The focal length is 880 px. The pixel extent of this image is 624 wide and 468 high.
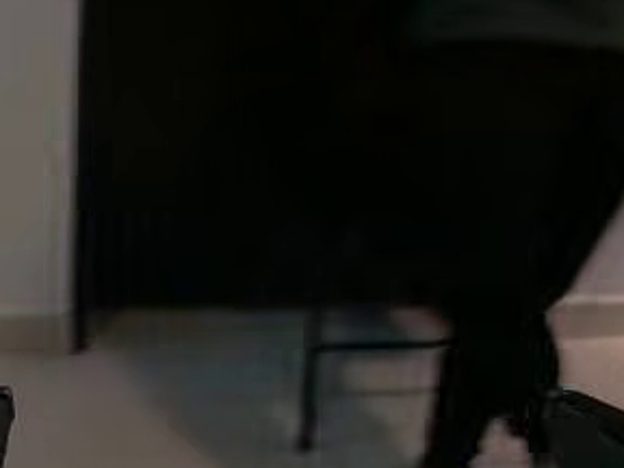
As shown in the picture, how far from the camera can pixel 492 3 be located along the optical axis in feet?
3.253

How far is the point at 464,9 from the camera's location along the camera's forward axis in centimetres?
100.2

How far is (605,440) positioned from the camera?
0.099 metres

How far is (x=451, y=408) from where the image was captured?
1.171m

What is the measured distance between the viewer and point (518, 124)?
1016 millimetres

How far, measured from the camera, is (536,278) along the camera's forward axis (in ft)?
3.550
